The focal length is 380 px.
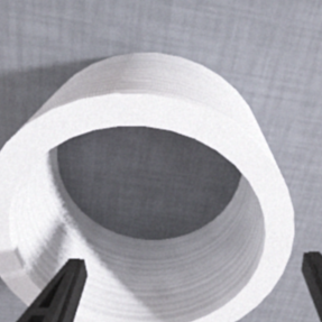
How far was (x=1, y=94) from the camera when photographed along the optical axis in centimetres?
14.6

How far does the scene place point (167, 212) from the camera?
167 mm

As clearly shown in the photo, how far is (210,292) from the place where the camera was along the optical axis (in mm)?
135

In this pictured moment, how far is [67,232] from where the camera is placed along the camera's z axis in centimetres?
15.3

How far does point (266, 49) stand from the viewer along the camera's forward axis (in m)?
0.13

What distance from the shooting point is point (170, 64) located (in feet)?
0.41
